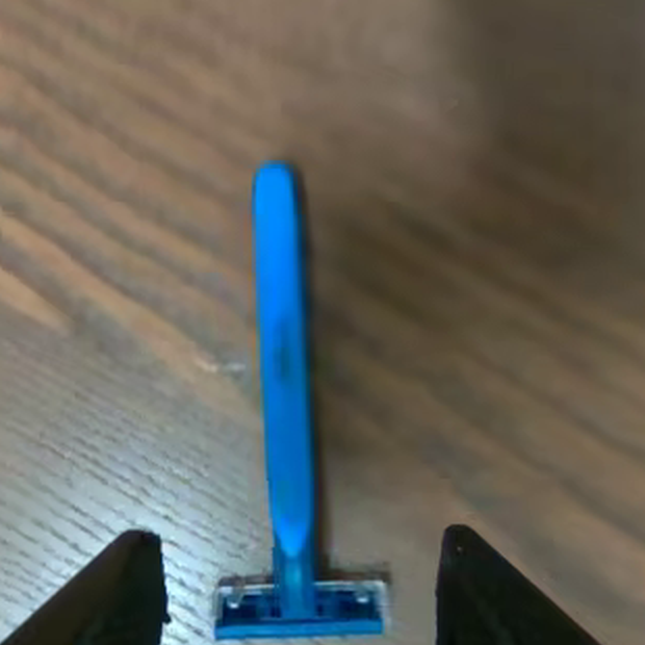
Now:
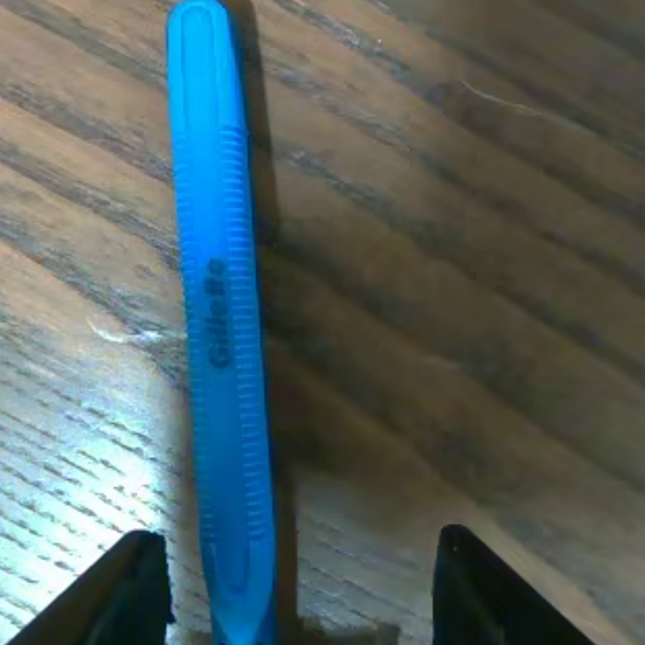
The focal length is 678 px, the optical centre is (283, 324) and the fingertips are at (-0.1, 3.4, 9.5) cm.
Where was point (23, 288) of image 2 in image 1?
[156, 336]
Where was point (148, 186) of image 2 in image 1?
[238, 275]
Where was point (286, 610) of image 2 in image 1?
[319, 549]
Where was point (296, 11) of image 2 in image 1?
[328, 173]
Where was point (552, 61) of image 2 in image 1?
[482, 207]
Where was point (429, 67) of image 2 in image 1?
[408, 209]
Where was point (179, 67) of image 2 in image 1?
[261, 207]
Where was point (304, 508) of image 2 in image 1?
[332, 481]
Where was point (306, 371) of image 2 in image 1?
[332, 392]
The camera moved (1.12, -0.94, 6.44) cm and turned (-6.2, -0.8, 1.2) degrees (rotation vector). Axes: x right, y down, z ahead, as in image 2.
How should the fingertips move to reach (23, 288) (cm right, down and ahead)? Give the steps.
Match in image 1: (156, 336)
Lens distortion: small
Corrected for the turn = (156, 336) rotated by (6.2, 0.8, -1.2) degrees = (165, 265)
Disparity in x = 165 - 23 = 142 px
Pixels from centre = 165 - 283 = -118 px
Depth = (focal length · move right - pixels from centre · move ahead) / disparity = (678 · 1.12 - (-118) · 6.44) / 142 = (759.36 - (-759.92)) / 142 = 1519.28 / 142 = 10.7 cm
Right of the camera = (x - centre x) · depth / focal length = (23 - 283) · 10.7 / 678 = -4.1 cm
Down from the camera = (y - centre y) · depth / focal length = (288 - 324) · 10.7 / 678 = -0.6 cm
From the fingertips = (right, down, depth) - fingertips = (-4.1, -0.6, 10.7) - (-0.1, 3.4, 9.5) = (-4.0, -4.0, 1.2) cm
Is that point where the fingertips would close? no
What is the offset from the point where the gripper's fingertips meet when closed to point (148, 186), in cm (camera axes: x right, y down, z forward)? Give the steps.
Match in image 1: (238, 275)
Lens distortion: small
Corrected for the turn = (238, 275) rotated by (6.2, 0.8, -1.2) degrees = (245, 201)
Disparity in x = 245 - 148 = 97 px
Pixels from centre = 245 - 283 = -38 px
Depth = (focal length · move right - pixels from centre · move ahead) / disparity = (678 · 1.12 - (-38) · 6.44) / 97 = (759.36 - (-244.72)) / 97 = 1004.08 / 97 = 10.4 cm
Right of the camera = (x - centre x) · depth / focal length = (148 - 283) · 10.4 / 678 = -2.1 cm
Down from the camera = (y - centre y) · depth / focal length = (186 - 324) · 10.4 / 678 = -2.1 cm
From the fingertips = (right, down, depth) - fingertips = (-2.1, -2.1, 10.4) - (-0.1, 3.4, 9.5) = (-2.0, -5.5, 0.9) cm
Is that point where the fingertips would close? no
